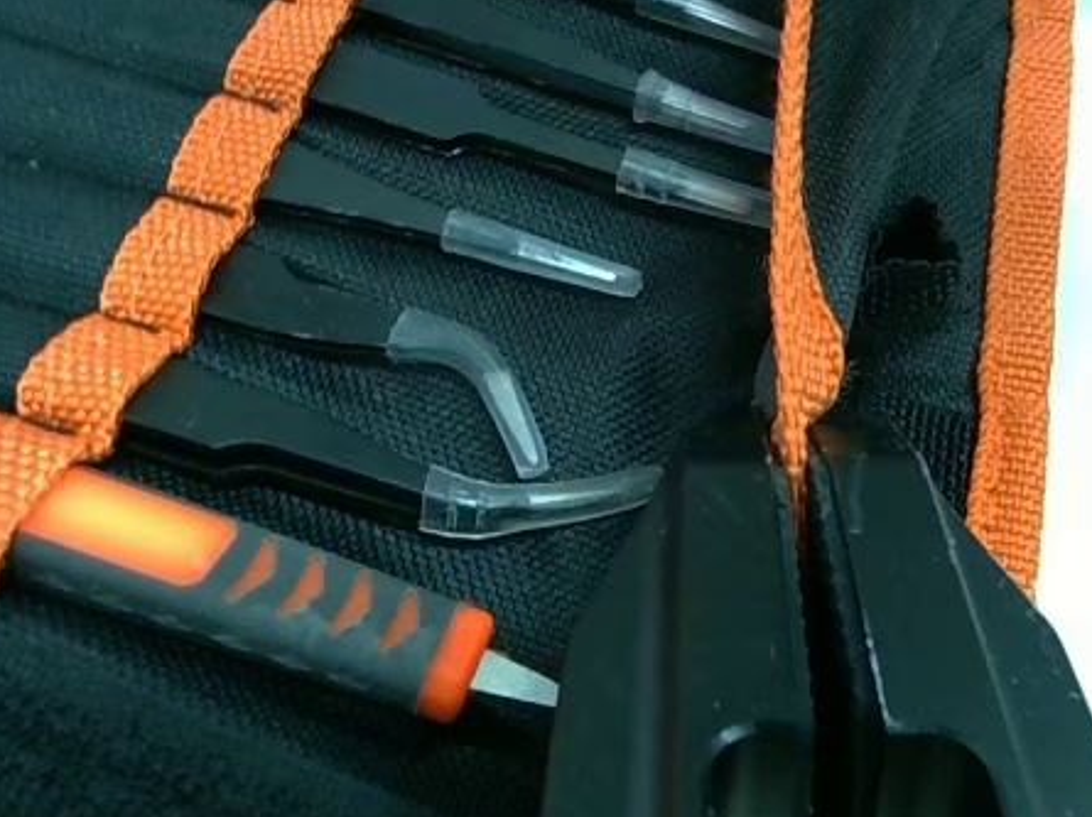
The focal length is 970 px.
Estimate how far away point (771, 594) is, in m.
0.064
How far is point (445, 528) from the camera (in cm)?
9.4
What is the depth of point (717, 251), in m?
0.113
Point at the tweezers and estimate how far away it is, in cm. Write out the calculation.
Position in the image: (197, 420)
Endpoints: (129, 407), (608, 517)
Size in the image = sqrt((608 - 129)^2 + (517 - 407)^2) = 491 px
True size ≈ 4.8 cm
Distance = focal length * true size / size in the image = 970 * 4.8 / 491 = 9.5 cm
